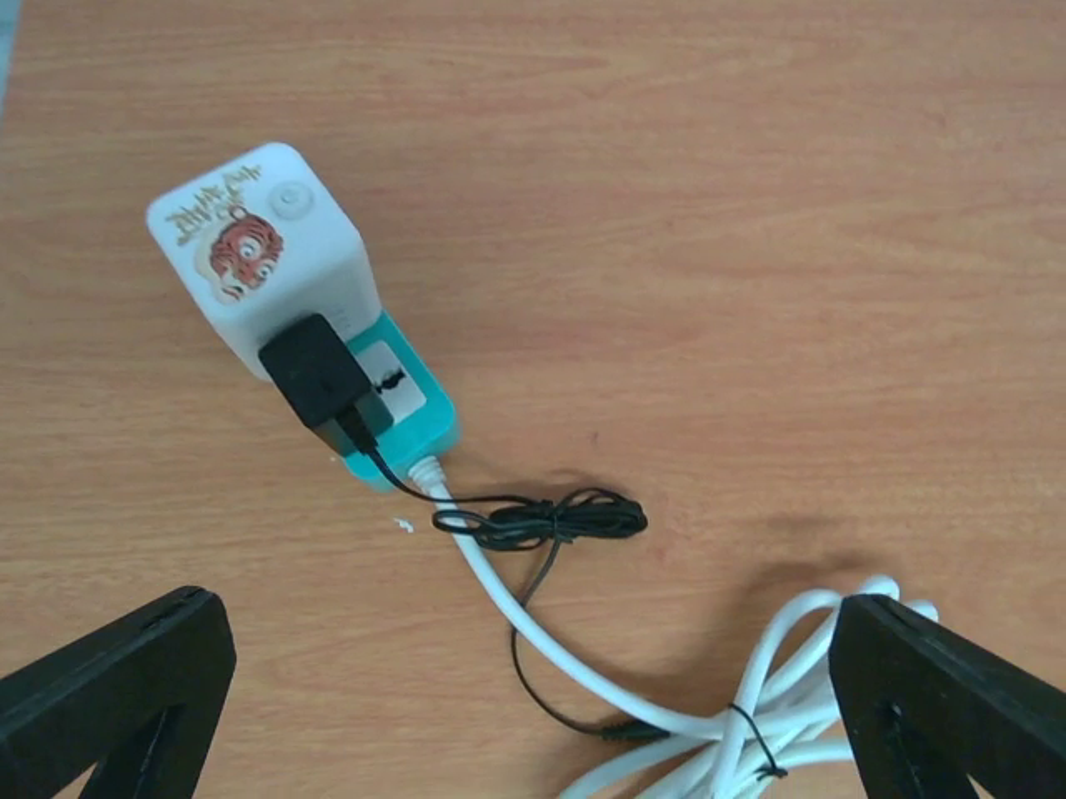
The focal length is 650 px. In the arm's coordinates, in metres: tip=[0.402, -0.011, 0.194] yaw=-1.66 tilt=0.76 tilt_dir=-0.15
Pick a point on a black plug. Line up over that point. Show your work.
Black plug: at (320, 378)
Where the gripper would land: (504, 610)
Error right in the image ≈ -0.064 m
Error up in the image ≈ 0.073 m
Image right, in the arm's axes = (cos(yaw), sin(yaw)) = (cos(-1.66), sin(-1.66)) = (-0.089, -0.996)
Image up, in the arm's axes = (-sin(yaw), cos(yaw)) = (0.996, -0.089)
Move = error right × image right + error up × image up = -0.064 × (-0.089, -0.996) + 0.073 × (0.996, -0.089) = (0.078, 0.057) m
New position = tip + move = (0.402, -0.011) + (0.078, 0.057) = (0.480, 0.046) m
Distance to move = √(0.078² + 0.057²) = 0.097 m
Already lined up (within 0.02 m)? 0.097 ≥ 0.02, so no
